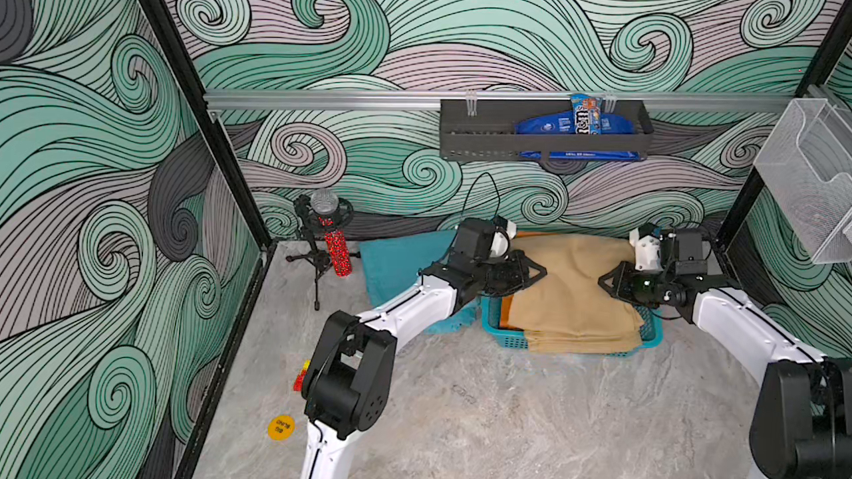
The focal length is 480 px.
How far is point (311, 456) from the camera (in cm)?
60.8
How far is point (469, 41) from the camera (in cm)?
89.7
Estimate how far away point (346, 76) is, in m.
0.950
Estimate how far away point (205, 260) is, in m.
1.021
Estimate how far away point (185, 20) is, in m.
0.873
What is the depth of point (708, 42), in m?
0.905
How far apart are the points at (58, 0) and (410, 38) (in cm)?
51.5
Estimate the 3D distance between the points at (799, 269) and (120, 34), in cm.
131.7
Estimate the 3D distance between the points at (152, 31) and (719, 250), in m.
1.335
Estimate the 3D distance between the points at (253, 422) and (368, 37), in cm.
75.5
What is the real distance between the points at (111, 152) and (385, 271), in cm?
55.1
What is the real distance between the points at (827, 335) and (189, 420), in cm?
125.1
